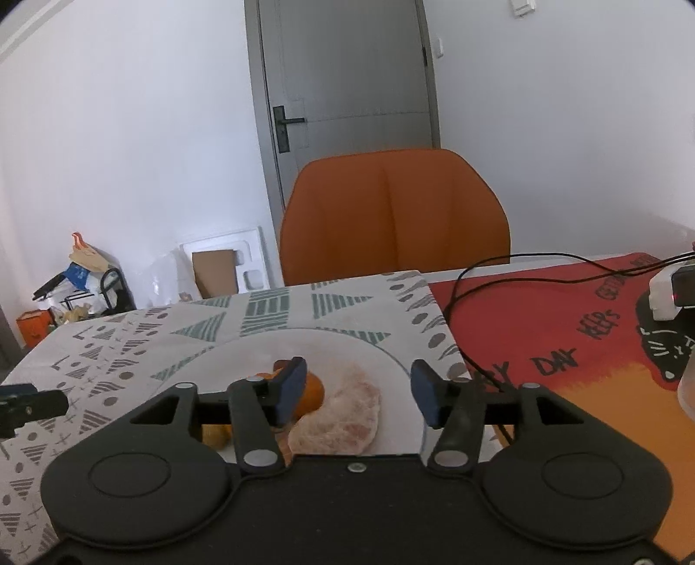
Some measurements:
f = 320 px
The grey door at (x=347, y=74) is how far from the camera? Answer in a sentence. The camera sees the grey door at (x=347, y=74) at a depth of 1324 mm.
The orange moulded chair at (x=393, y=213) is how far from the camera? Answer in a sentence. The camera sees the orange moulded chair at (x=393, y=213) at a depth of 694 mm.
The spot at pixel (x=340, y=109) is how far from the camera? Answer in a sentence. The camera sees the spot at pixel (x=340, y=109) at a depth of 1397 mm.
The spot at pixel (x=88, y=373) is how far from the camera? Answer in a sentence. The camera sees the spot at pixel (x=88, y=373) at a depth of 295 mm.
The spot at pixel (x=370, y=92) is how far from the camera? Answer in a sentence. The camera sees the spot at pixel (x=370, y=92) at a depth of 1375 mm.
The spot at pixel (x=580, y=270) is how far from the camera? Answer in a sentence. The camera sees the spot at pixel (x=580, y=270) at a depth of 407 mm.
